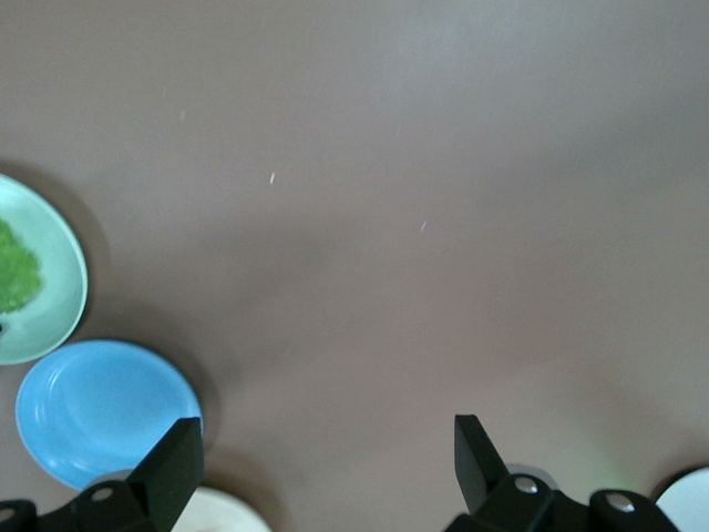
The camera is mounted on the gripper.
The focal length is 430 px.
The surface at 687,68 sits 40.4 centimeters from the camera.
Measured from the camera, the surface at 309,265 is 45.2 centimeters away.
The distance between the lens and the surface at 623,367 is 49.3 centimeters.
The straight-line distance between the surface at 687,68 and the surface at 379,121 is 29.6 centimeters.
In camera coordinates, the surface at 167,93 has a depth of 40.2 centimeters.
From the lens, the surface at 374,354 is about 48.3 centimeters away.
